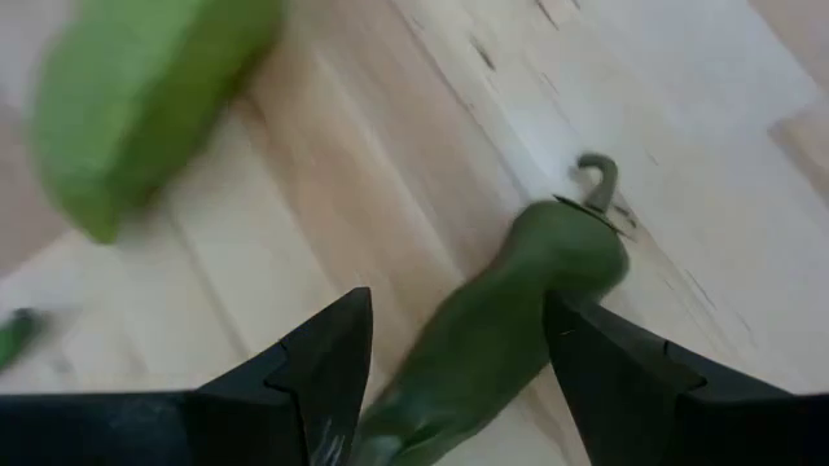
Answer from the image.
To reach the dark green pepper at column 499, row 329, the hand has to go right.
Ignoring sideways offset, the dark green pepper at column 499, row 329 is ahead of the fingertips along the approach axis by 1.1 centimetres.
